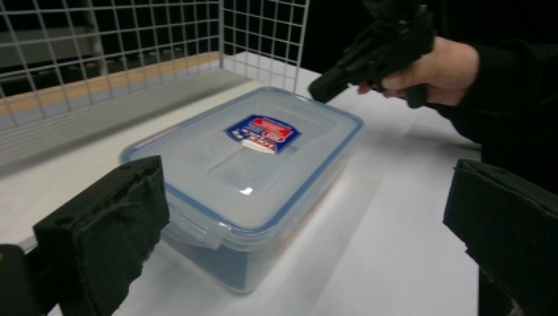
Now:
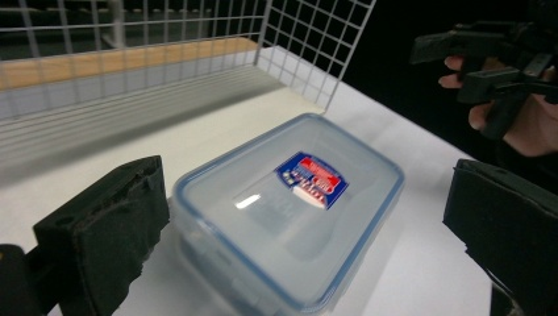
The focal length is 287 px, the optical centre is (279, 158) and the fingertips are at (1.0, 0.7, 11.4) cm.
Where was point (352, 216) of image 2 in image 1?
[304, 157]
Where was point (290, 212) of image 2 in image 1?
[237, 159]
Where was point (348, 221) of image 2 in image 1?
[299, 162]
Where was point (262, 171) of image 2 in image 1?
[212, 132]
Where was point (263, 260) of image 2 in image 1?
[206, 198]
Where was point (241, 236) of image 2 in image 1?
[186, 182]
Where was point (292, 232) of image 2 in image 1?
[239, 174]
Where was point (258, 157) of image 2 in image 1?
[209, 122]
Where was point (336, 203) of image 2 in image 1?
[287, 148]
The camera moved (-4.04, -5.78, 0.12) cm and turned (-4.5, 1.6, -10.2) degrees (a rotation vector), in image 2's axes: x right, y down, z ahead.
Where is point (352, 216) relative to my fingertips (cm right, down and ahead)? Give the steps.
In image 1: (304, 157)
Lens distortion: small
Corrected for the turn = (304, 157) rotated by (4.5, -1.6, 10.2) degrees = (298, 138)
Parallax in y = 138 - 216 = -78 px
Pixels from centre = 138 - 158 = -20 px
Depth = (focal length * move down - pixels from centre * move ahead) / parallax = (287 * (-5.78) - (-20) * 0.12) / (-78) = (-1658.86 - (-2.4)) / (-78) = -1656.46 / (-78) = 21.2 cm
Right of the camera = (x - centre x) * depth / focal length = (352 - 279) * 21.2 / 287 = 5.4 cm
Down from the camera = (y - centre y) * depth / focal length = (216 - 158) * 21.2 / 287 = 4.3 cm
Offset = (right, down, depth) - fingertips = (5.4, 4.3, 21.2) - (1.0, 0.7, 11.4) = (4.4, 3.6, 9.8) cm
Would the fingertips close on that exact spot? no
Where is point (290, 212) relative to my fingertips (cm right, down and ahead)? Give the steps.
In image 1: (237, 159)
Lens distortion: small
Corrected for the turn = (237, 159) rotated by (4.5, -1.6, 10.2) degrees = (231, 128)
Parallax in y = 128 - 212 = -84 px
Pixels from centre = 128 - 158 = -30 px
Depth = (focal length * move down - pixels from centre * move ahead) / parallax = (287 * (-5.78) - (-30) * 0.12) / (-84) = (-1658.86 - (-3.6)) / (-84) = -1655.26 / (-84) = 19.7 cm
Right of the camera = (x - centre x) * depth / focal length = (290 - 279) * 19.7 / 287 = 0.8 cm
Down from the camera = (y - centre y) * depth / focal length = (212 - 158) * 19.7 / 287 = 3.7 cm
Offset = (right, down, depth) - fingertips = (0.8, 3.7, 19.7) - (1.0, 0.7, 11.4) = (-0.2, 3.0, 8.3) cm
Would the fingertips close on that exact spot? no
